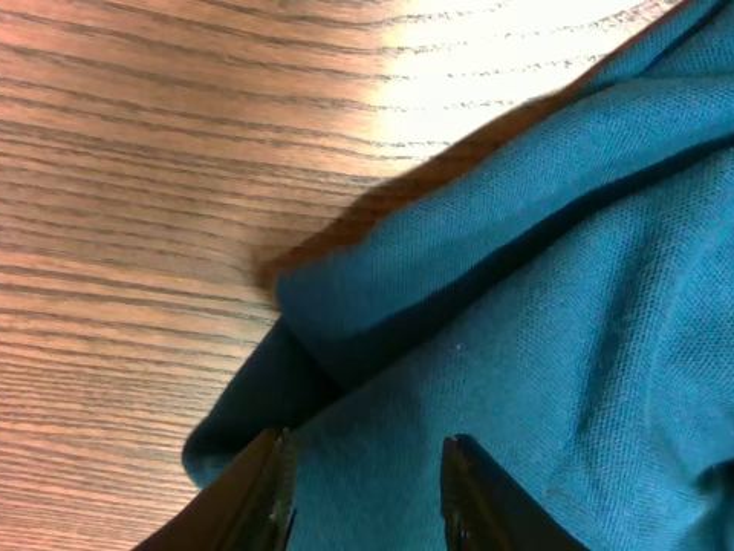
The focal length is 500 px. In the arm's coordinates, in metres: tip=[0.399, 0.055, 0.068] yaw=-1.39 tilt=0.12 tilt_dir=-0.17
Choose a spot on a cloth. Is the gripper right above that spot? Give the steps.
Cloth: pixel (592, 312)
Going straight down, the gripper lands at: (361, 321)
Error right in the image ≈ 0.066 m
Error up in the image ≈ 0.006 m
Image right, in the arm's axes = (cos(yaw), sin(yaw)) = (cos(-1.39), sin(-1.39)) = (0.180, -0.984)
Image up, in the arm's axes = (-sin(yaw), cos(yaw)) = (0.984, 0.180)
Move = error right × image right + error up × image up = 0.066 × (0.180, -0.984) + 0.006 × (0.984, 0.180) = (0.018, -0.064) m
New position = tip + move = (0.399, 0.055) + (0.018, -0.064) = (0.417, -0.009) m
Distance to move = √(0.018² + (-0.064)²) = 0.066 m
Lined up (within 0.02 m)? 0.066 ≥ 0.02, so no
